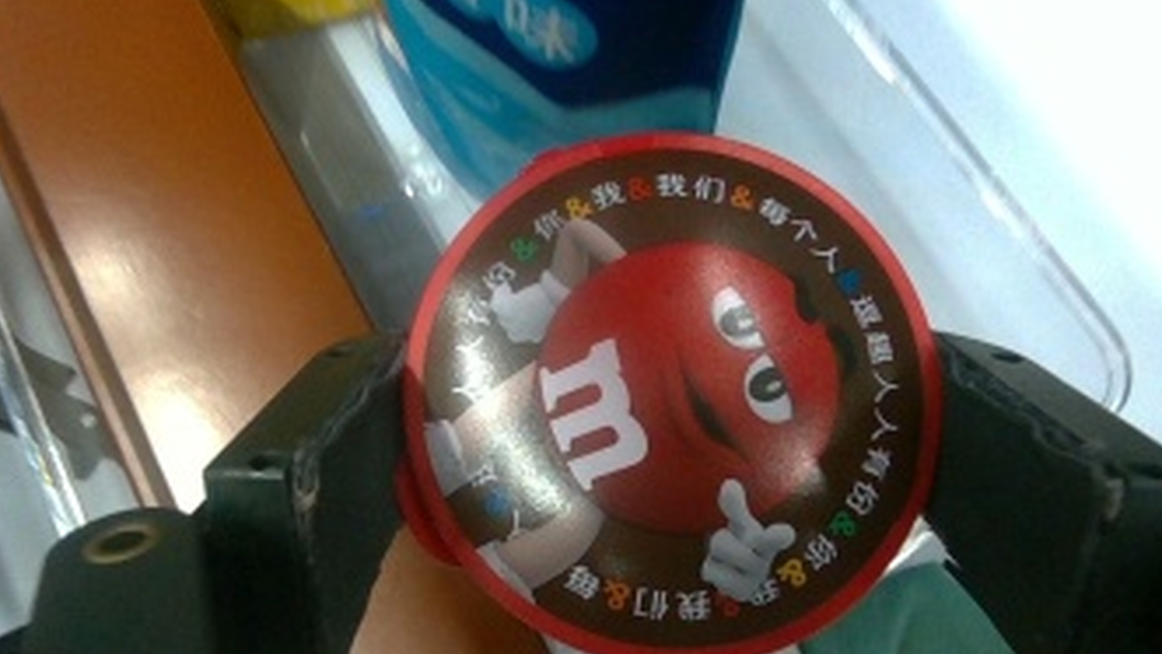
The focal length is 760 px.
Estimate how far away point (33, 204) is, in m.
0.140
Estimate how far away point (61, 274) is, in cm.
13.6
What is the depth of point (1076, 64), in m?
0.226
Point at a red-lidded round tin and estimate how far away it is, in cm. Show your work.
Pixel: (673, 379)
Opposite edges: (407, 392), (935, 408)
Apparent size = sqrt((935 - 407)^2 + (408 - 392)^2) = 528 px
Actual size: about 5.9 cm
Depth = focal length * actual size / apparent size = 760 * 5.9 / 528 = 8.5 cm
